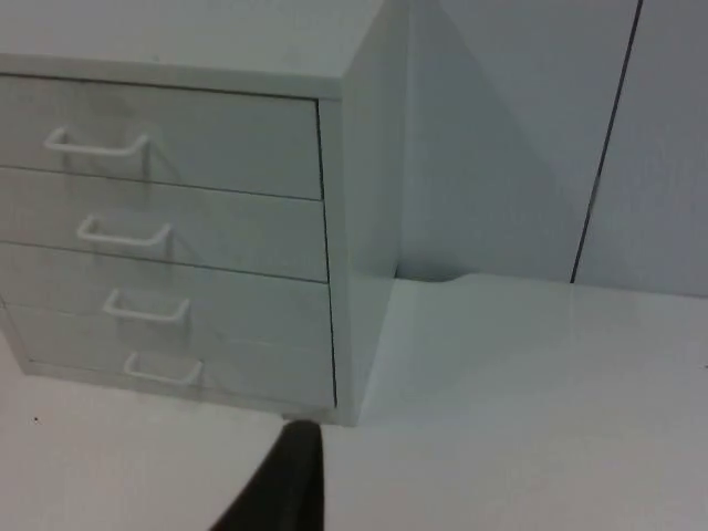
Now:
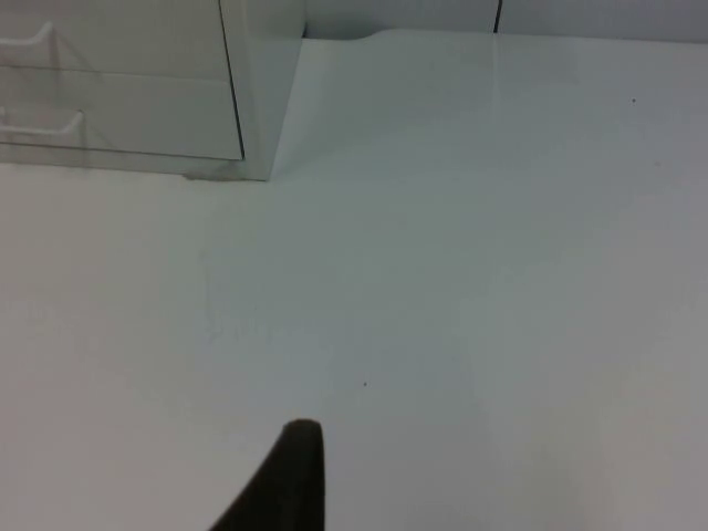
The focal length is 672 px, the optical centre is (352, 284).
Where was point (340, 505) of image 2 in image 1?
out of view
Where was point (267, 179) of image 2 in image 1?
[355, 424]
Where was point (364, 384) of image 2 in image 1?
out of view
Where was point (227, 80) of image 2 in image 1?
[329, 349]
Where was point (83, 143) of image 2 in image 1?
[199, 383]
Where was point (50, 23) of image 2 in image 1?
[188, 298]
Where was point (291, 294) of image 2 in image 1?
out of view
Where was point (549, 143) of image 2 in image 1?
[624, 406]
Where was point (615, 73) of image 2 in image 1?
[689, 334]
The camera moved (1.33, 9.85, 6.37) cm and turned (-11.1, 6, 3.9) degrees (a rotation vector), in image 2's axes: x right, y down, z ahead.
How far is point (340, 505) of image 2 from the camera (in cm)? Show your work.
Same point in image 1: out of view, so can't triangulate
Depth by eye ≈ 39.3 cm
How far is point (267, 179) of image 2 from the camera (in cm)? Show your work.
Same point in image 1: (355, 424)
Lens distortion: small
With the camera's turn undone = (355, 424) rotated by (11.1, -6, -3.9) degrees = (290, 294)
Disparity in y = 294 - 179 = 115 px
Pixels from centre = 294 - 284 = 10 px
Depth = (focal length · move down - pixels from centre · move ahead) / disparity = (672 · 9.85 - 10 · 6.37) / 115 = (6619.2 - 63.7) / 115 = 6555.5 / 115 = 57.0 cm
